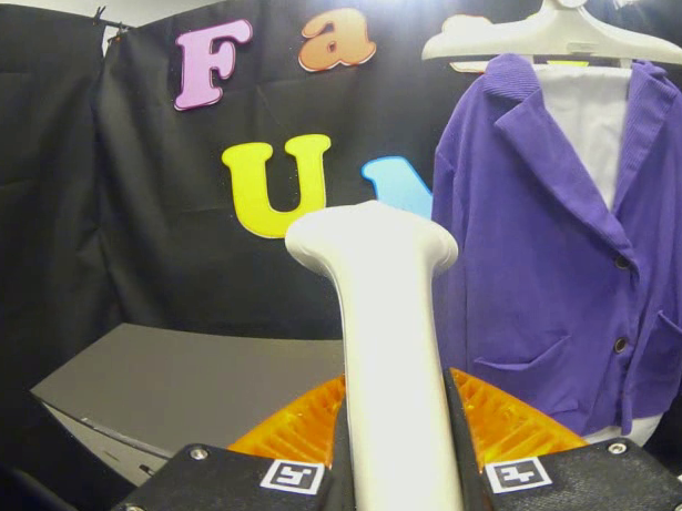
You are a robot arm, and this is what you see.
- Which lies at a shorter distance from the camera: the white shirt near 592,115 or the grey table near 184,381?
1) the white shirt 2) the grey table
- 1
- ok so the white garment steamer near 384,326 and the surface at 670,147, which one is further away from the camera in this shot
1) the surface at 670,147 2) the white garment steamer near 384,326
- 1
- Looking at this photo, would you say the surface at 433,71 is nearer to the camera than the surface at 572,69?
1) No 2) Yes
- 1
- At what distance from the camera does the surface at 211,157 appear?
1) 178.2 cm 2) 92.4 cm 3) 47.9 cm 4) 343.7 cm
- 2
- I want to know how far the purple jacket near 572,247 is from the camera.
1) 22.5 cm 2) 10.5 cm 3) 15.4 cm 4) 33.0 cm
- 4
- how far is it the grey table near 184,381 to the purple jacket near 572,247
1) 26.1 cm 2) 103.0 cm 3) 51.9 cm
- 3
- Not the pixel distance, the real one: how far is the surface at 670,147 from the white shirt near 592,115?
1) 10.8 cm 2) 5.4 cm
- 1
